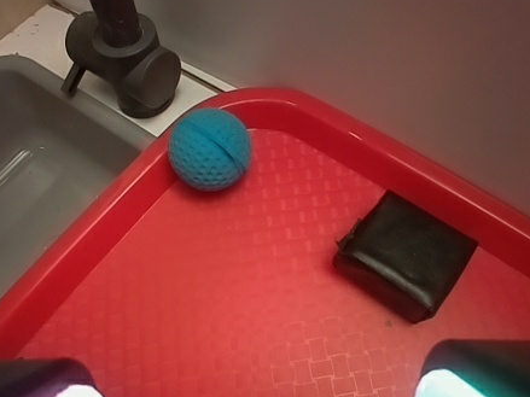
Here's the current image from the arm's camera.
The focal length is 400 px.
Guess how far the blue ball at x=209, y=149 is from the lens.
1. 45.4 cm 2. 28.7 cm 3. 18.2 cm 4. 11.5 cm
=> 3. 18.2 cm
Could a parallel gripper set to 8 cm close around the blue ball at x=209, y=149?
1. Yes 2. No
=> 1. Yes
